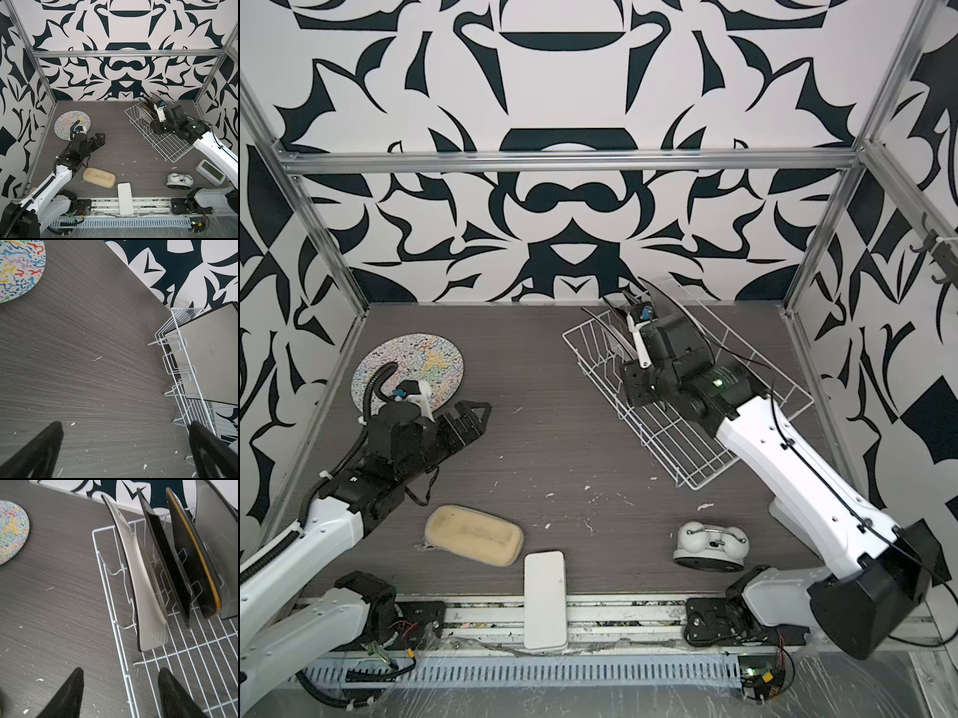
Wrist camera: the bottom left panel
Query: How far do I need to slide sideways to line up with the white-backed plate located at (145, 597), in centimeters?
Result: Roughly 3.0 cm right.
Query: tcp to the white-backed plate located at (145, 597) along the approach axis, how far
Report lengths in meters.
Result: 0.086 m forward.
